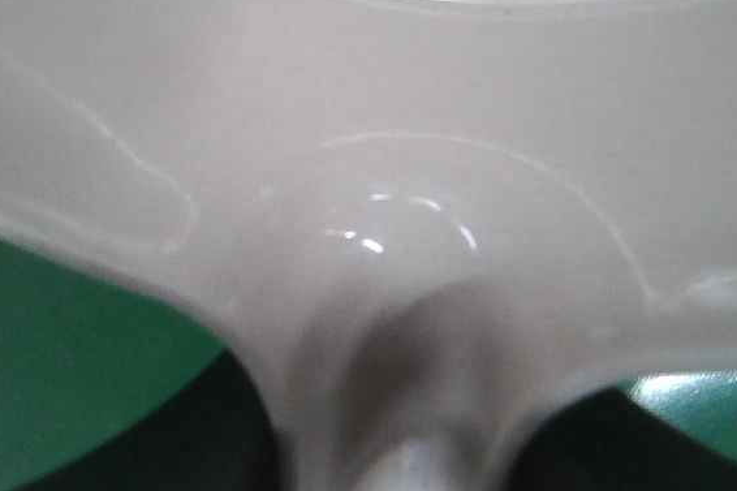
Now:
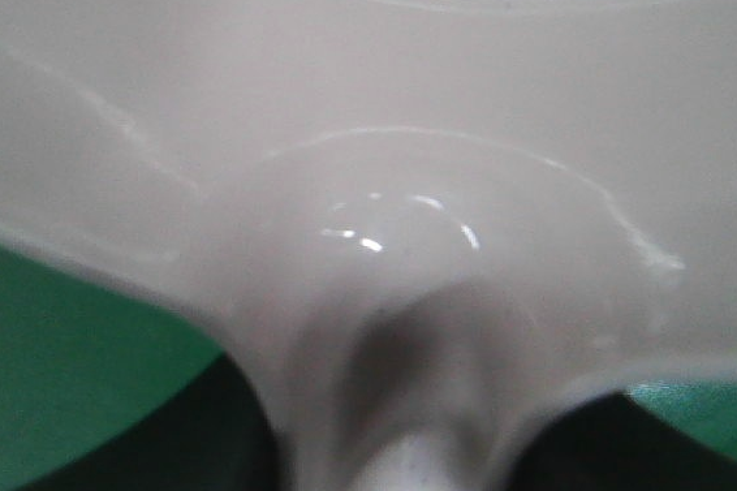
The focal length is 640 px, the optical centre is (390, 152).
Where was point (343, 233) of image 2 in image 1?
[344, 234]
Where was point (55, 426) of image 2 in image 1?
[53, 437]
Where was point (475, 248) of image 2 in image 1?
[473, 248]
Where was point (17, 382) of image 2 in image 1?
[16, 392]
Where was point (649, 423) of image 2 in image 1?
on the gripper
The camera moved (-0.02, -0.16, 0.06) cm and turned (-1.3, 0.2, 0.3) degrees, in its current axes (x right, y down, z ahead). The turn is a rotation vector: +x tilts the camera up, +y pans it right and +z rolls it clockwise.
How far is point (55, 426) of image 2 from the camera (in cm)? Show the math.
In image 1: (53, 437)
Lens distortion: small
With the camera's turn undone = (53, 437) rotated by (1.3, -0.2, -0.3) degrees = (55, 422)
Disparity in y = 422 − 426 = -4 px, too small to triangulate
Estimated depth ≈ 25.7 cm
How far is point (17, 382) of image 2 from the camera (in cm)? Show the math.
In image 1: (16, 392)
Lens distortion: small
With the camera's turn undone = (16, 392) rotated by (1.3, -0.2, -0.3) degrees = (17, 378)
Disparity in y = 378 − 382 = -4 px, too small to triangulate
Estimated depth ≈ 24.0 cm
